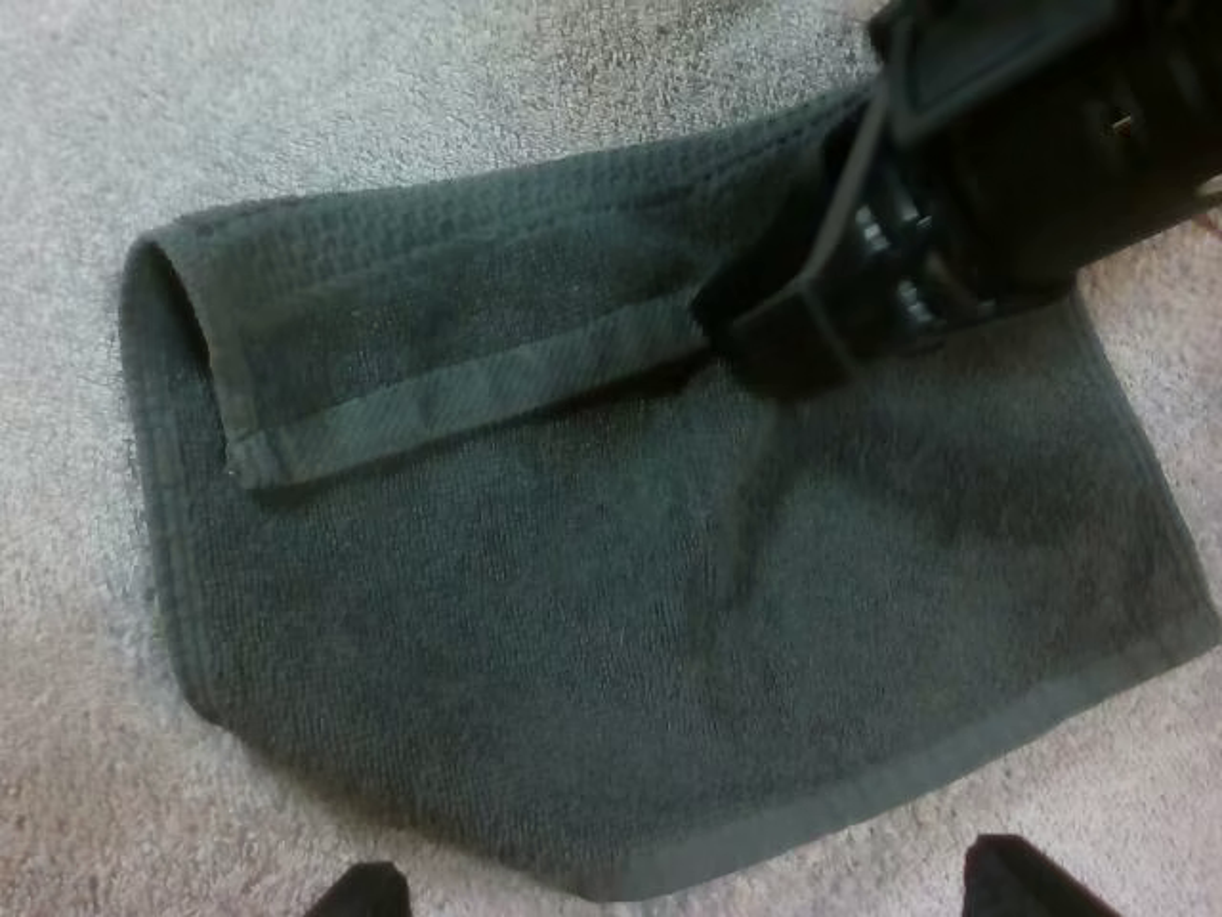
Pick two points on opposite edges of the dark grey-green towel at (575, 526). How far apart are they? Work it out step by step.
Real span ~ 25.5 cm
Endpoints: (159, 602), (1136, 426)
Span in pixels = sqrt((1136 - 159)**2 + (602 - 426)**2) = 993 px
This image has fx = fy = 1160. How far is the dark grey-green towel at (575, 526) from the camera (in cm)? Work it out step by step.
Distance from the camera = focal length * real span / span in pixels = 1160 * 25.5 / 993 = 29.8 cm
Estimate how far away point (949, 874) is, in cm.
29.1
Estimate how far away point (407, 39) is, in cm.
28.8
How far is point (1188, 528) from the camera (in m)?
0.324
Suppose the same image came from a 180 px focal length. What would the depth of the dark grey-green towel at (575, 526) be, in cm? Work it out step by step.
Distance from the camera = focal length * real span / span in pixels = 180 * 25.5 / 993 = 4.6 cm
